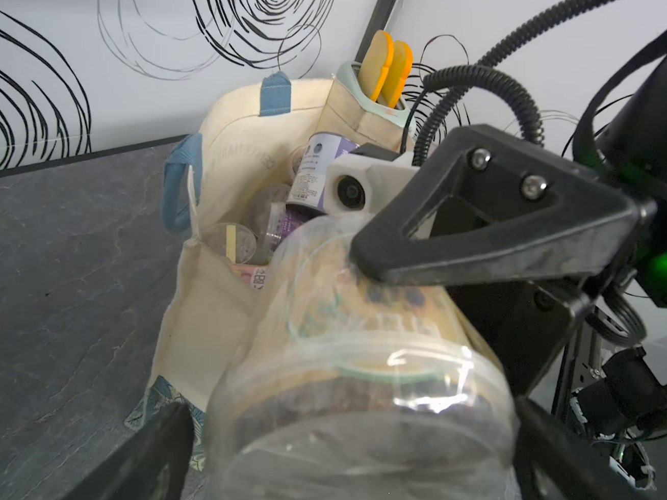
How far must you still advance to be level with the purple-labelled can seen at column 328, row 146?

30 cm

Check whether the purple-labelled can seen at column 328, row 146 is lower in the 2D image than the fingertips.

nope

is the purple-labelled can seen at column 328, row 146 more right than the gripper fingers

nope

